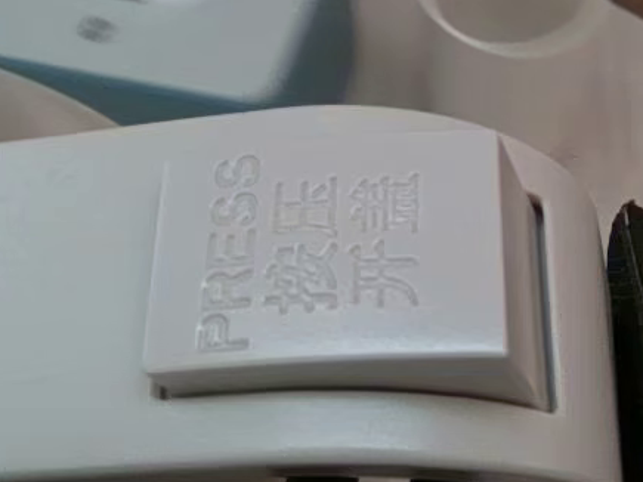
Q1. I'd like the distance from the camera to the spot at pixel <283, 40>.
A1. ~0.391 metres

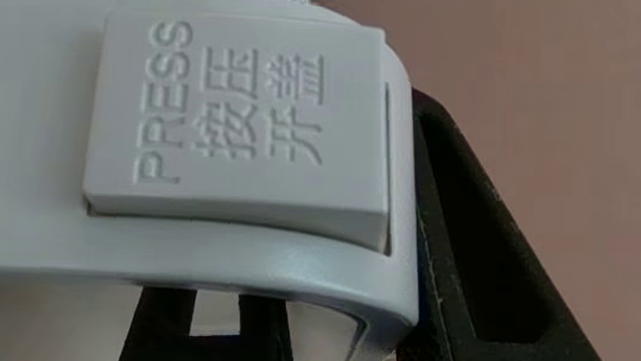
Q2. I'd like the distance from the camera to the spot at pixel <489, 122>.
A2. ~0.513 metres

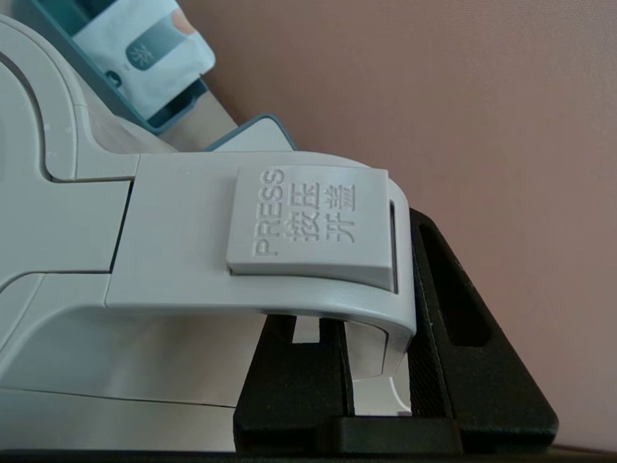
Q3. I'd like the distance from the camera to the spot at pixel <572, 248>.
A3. ~0.374 metres

